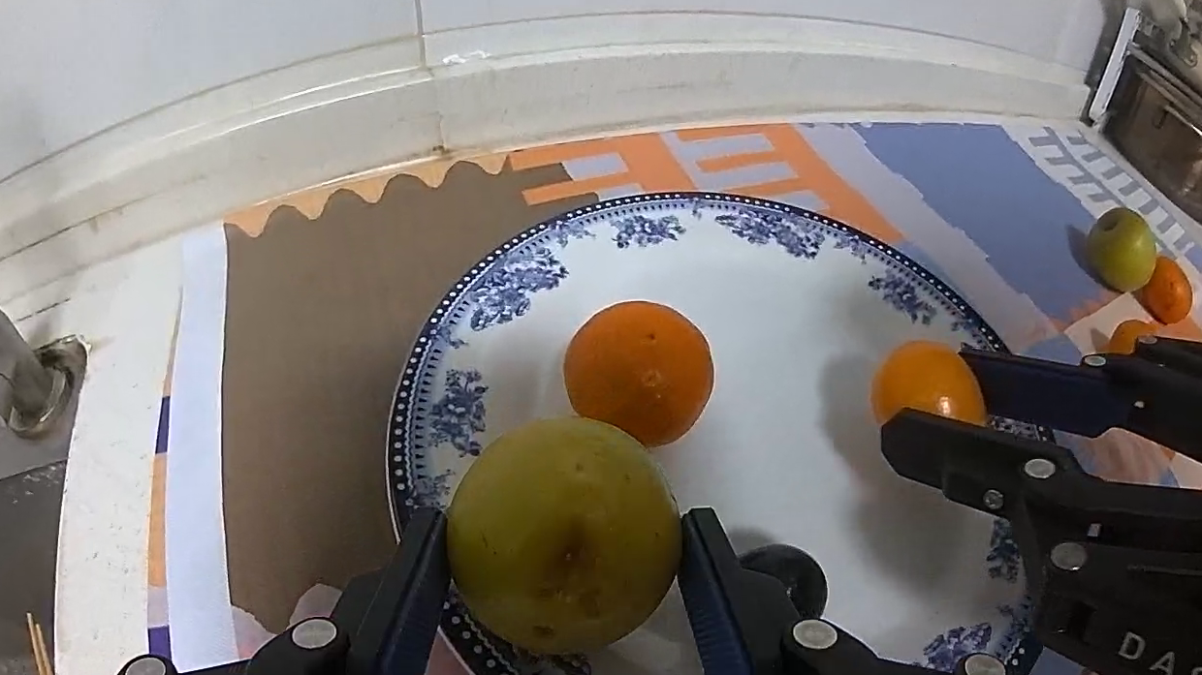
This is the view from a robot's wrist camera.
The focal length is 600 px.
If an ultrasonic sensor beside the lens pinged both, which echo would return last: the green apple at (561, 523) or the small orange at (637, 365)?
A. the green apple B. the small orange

B.

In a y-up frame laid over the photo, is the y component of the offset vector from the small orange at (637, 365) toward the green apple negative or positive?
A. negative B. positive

A.

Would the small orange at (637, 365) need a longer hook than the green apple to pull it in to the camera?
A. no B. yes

B.

